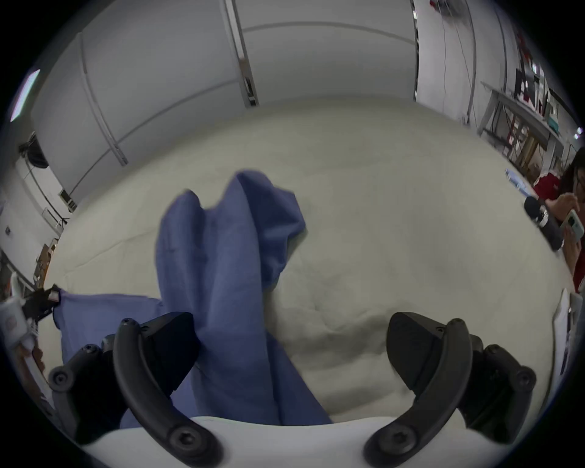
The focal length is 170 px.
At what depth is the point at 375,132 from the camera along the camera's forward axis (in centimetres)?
21.1

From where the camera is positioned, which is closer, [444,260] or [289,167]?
[444,260]

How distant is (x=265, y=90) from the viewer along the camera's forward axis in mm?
765

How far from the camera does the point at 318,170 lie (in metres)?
0.170

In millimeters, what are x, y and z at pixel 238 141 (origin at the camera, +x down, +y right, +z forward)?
(-149, -86, 246)

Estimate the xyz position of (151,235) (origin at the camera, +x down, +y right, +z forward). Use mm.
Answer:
(1, -165, 160)

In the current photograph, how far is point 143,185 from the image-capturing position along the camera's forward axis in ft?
0.803

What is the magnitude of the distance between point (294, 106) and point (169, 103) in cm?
92.9

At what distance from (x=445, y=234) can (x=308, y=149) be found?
17.6 cm

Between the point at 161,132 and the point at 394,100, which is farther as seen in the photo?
the point at 161,132

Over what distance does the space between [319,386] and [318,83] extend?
4.017ft

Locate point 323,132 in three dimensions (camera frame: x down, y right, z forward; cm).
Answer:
(-14.8, 4.5, 22.2)

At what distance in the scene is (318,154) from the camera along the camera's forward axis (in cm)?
18.7

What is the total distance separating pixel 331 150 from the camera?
0.189 meters

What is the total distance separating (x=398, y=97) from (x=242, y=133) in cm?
49.6

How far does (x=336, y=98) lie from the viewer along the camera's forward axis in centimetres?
34.1

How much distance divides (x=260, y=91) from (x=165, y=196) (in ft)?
3.111

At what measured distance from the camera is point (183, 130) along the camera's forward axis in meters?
0.828

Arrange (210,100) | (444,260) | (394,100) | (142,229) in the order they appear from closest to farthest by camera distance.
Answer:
1. (444,260)
2. (142,229)
3. (394,100)
4. (210,100)

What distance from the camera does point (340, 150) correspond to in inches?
7.39

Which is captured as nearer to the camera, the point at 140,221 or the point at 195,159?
the point at 140,221

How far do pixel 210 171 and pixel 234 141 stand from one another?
8.3 centimetres

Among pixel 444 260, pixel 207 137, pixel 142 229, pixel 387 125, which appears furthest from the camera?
pixel 207 137
